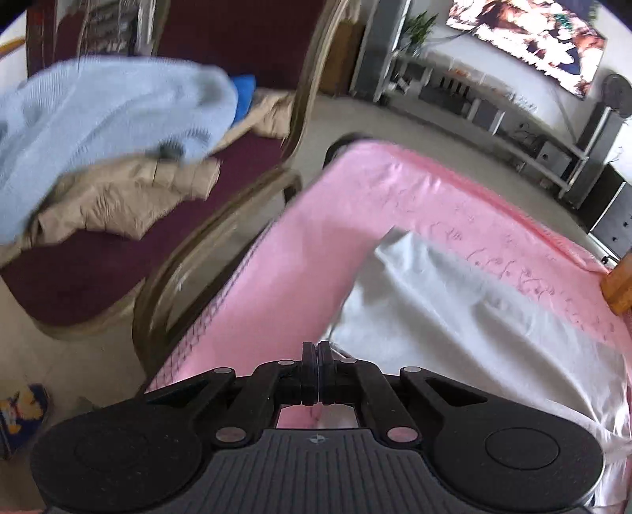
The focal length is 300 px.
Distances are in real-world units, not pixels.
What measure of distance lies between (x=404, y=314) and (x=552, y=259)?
0.359 m

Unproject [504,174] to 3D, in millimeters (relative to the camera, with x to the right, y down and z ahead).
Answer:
(1294, -730, 1668)

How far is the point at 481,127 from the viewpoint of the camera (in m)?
1.640

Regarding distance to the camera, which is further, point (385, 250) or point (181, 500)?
point (385, 250)

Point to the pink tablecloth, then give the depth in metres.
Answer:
(316, 237), 0.288 metres

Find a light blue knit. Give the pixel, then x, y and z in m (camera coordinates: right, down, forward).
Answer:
(99, 119), at (-0.152, -0.111, 0.139)

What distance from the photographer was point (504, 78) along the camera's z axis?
1422 mm

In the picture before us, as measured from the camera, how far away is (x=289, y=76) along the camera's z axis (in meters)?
0.342

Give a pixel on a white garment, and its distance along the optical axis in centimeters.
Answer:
(454,316), 24.8 centimeters

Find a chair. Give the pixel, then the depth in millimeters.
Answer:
[221,237], 254 millimeters

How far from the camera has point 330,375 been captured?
104 millimetres

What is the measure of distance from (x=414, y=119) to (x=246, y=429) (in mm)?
2325

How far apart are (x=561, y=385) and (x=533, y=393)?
57mm

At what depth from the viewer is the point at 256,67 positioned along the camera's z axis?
343 millimetres

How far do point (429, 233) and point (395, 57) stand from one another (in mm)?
2005

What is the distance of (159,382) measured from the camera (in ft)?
0.558

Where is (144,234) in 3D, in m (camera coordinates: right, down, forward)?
(-0.124, -0.032, 0.183)

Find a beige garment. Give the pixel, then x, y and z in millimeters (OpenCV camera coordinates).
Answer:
(119, 198), at (-133, -54, 159)

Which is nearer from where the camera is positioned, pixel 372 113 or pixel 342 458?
pixel 342 458

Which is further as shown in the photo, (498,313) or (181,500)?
(498,313)

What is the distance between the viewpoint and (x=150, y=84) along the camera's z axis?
17.4cm

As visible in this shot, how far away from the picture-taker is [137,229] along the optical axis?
6.61 inches
